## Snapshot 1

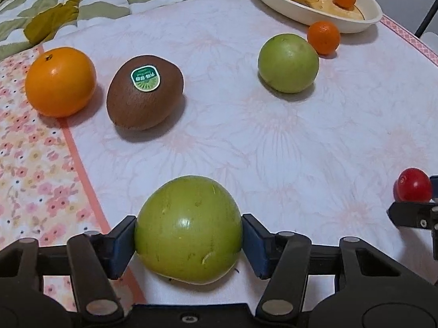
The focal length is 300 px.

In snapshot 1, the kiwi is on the left.
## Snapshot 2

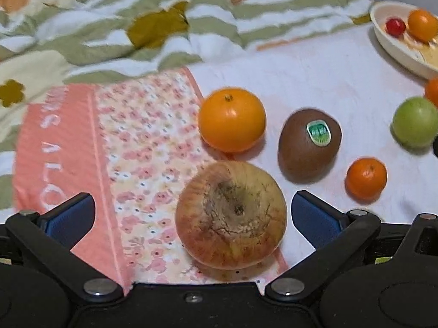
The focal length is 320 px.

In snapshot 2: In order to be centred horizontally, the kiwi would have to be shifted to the left.
